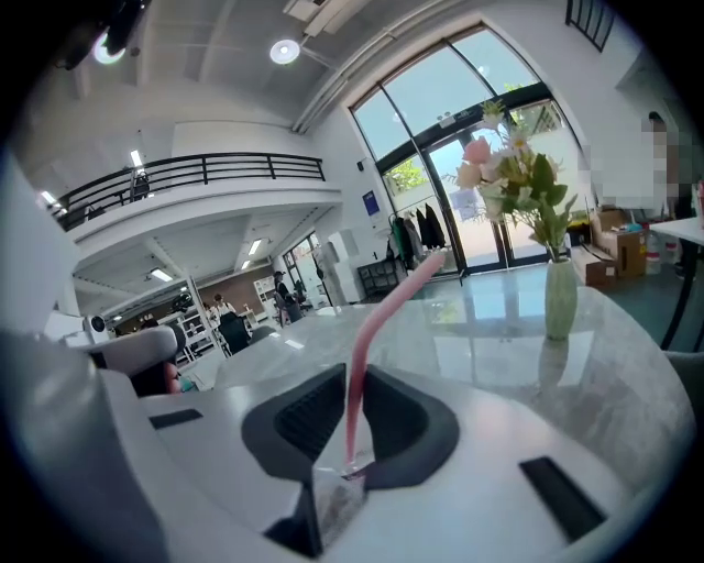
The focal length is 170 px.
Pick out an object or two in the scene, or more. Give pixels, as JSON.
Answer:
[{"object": "vase", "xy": [559, 296]}, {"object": "straw", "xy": [358, 374]}]

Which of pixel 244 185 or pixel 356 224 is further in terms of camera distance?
pixel 356 224

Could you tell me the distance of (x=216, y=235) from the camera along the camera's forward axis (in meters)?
3.00

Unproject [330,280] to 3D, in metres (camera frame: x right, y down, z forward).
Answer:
(-0.630, -0.041, 4.415)

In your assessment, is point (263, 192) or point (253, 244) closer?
point (263, 192)

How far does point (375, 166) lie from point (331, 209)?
4.838ft

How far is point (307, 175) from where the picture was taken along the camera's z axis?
333.4cm

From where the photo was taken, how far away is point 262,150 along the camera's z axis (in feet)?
8.88

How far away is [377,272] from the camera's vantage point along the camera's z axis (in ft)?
11.38

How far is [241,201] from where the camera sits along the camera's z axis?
2234 mm

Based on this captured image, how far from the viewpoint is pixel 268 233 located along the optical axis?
14.012 ft

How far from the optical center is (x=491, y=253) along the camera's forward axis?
2.36 metres

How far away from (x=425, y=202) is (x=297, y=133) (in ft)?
12.17

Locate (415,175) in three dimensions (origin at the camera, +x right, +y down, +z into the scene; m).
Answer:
(1.148, -2.012, 2.697)

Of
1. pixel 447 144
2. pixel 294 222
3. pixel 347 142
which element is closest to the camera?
pixel 447 144

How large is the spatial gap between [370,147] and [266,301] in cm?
601.8

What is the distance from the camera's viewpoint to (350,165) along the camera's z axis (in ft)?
10.32

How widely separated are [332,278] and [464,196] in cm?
344.9
